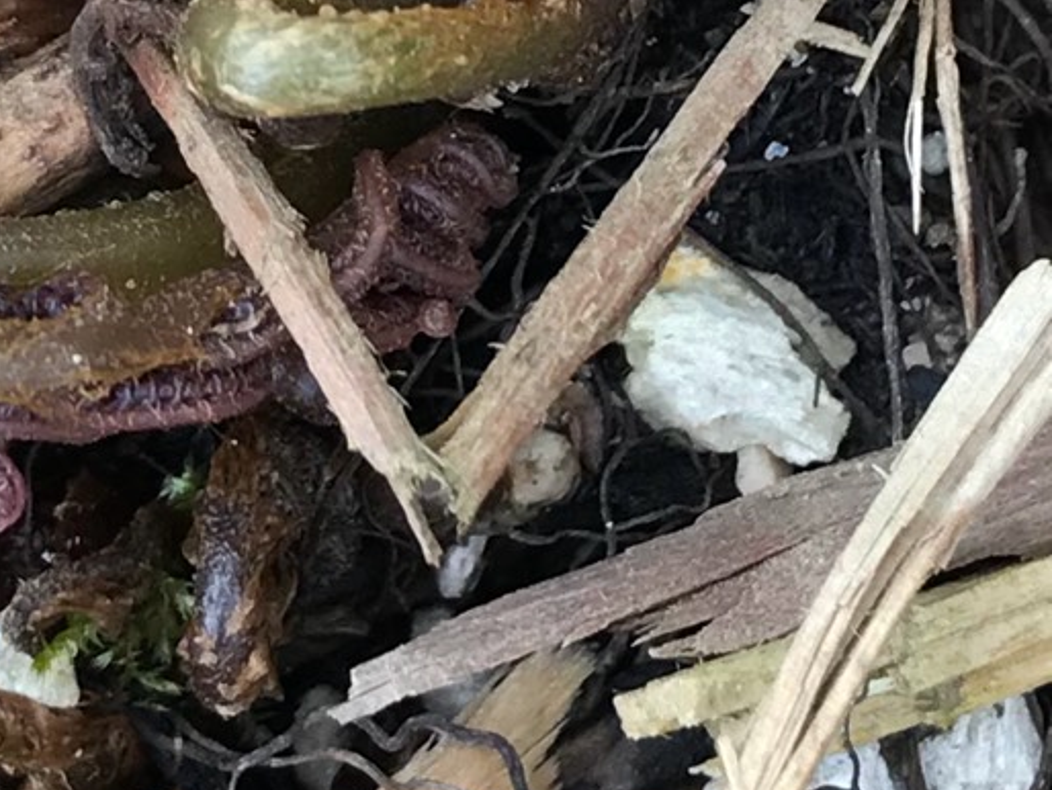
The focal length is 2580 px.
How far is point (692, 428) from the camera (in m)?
0.140
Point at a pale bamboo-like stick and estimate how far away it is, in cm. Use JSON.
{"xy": [637, 228], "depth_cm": 13.4}
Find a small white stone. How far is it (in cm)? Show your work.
Position in the image: (727, 365)
Endpoints: (647, 293), (827, 461)
Size in pixels = sqrt((827 - 647)^2 + (461 - 293)^2) = 246 px
True size: about 1.3 cm
Distance = focal length * true size / size in pixels = 2580 * 1.3 / 246 = 13.6 cm
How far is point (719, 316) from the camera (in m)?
0.139
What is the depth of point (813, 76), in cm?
14.1
